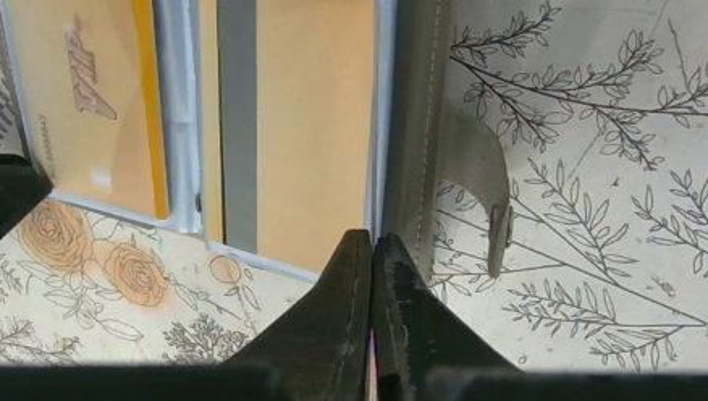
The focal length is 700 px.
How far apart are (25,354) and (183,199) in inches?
5.65

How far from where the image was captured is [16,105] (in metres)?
0.243

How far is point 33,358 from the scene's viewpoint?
0.317m

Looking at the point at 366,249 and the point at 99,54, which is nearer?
the point at 366,249

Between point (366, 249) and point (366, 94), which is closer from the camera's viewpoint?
point (366, 249)

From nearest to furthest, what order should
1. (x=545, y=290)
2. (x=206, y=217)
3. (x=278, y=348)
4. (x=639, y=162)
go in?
1. (x=278, y=348)
2. (x=639, y=162)
3. (x=545, y=290)
4. (x=206, y=217)

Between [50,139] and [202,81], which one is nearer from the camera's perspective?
[202,81]

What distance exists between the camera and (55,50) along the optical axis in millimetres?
220

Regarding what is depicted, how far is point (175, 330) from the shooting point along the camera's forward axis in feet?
0.892

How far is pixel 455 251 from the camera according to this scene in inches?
8.17

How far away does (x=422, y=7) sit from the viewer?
0.581 feet

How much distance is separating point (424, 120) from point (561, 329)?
74mm

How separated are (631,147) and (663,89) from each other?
17mm

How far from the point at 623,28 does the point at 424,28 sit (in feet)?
0.161

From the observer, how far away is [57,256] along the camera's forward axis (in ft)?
0.928

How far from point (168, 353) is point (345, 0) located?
168 millimetres

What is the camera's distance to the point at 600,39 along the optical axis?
6.55 inches

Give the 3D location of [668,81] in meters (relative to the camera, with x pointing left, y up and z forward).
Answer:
(-0.076, 0.029, 0.164)

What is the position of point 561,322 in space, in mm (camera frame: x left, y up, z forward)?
(-60, -35, 203)

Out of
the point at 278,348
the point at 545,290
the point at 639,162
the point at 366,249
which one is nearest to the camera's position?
the point at 278,348

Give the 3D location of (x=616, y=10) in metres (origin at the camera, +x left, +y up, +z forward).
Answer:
(-0.063, 0.045, 0.162)

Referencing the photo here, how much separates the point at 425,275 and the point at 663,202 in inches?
2.85

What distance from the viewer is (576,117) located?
0.579 ft
